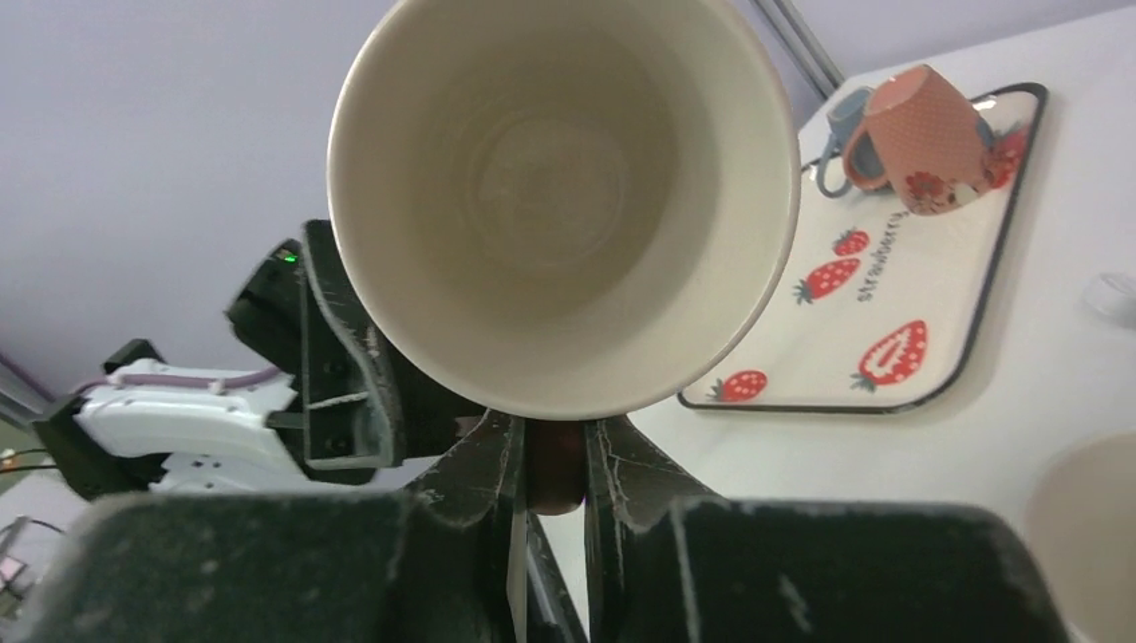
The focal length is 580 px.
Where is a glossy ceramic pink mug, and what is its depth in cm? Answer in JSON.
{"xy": [925, 126], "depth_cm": 44.5}
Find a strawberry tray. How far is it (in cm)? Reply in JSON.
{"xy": [854, 347], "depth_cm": 45.4}
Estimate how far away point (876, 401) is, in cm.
40.3
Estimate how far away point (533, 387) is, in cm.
10.8
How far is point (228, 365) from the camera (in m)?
0.715
